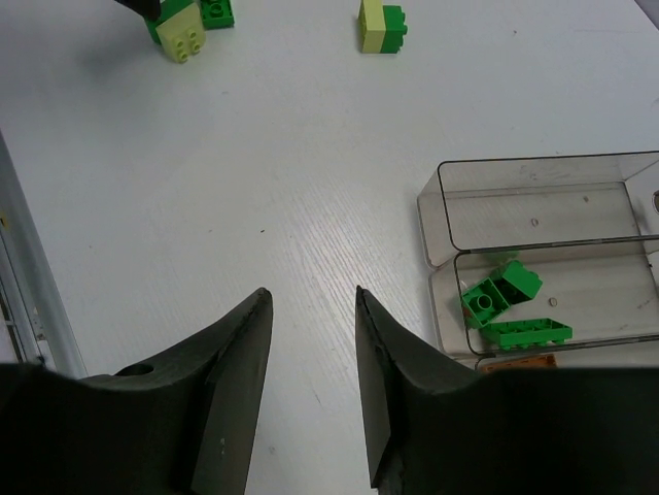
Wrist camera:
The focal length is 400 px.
**Question:** If the camera were pointing due north, would the green lego at [484, 303] be east or west of the yellow-green lego at [181, 33]?
**Answer:** east

**Question:** Which side should I shove the green lego at [484, 303] from, left or right, so it slides out of the frame across the closer side edge?
**Answer:** left

**Question:** Sorting the yellow-green lego at [181, 33] and the green lego at [484, 303] by pixel row counted from the top, largest first, which ends up first in the list: the green lego at [484, 303] or the yellow-green lego at [181, 33]?
**Answer:** the green lego

